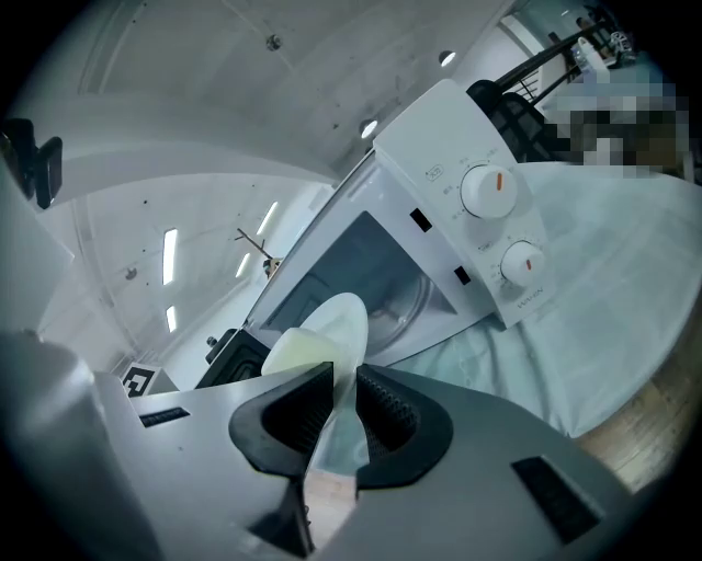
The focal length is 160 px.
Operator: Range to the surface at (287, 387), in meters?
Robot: 0.067 m
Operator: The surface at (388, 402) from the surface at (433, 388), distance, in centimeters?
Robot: 2.3 cm
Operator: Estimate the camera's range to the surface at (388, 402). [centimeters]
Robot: 6.8 cm
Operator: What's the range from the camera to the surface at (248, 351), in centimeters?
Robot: 25.7 cm
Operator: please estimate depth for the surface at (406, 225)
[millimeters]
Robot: 146 mm
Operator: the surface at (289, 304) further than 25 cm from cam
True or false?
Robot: true
